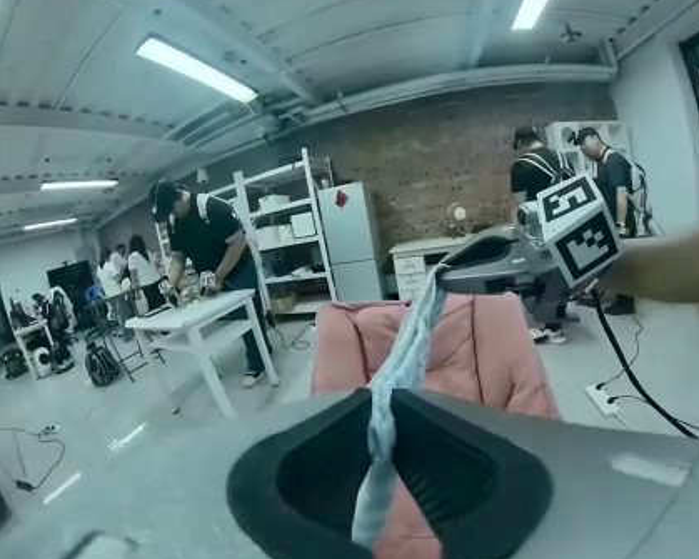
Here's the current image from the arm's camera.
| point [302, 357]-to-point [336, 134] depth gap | 2.3 ft. |
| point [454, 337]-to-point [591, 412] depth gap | 0.6 ft. |
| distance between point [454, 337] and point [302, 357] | 6.0 ft. |
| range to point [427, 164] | 9.1 ft. |
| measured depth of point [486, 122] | 7.9 ft. |
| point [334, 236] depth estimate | 9.1 ft. |
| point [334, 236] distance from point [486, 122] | 7.4 ft. |
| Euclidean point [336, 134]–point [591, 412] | 12.0 ft. |
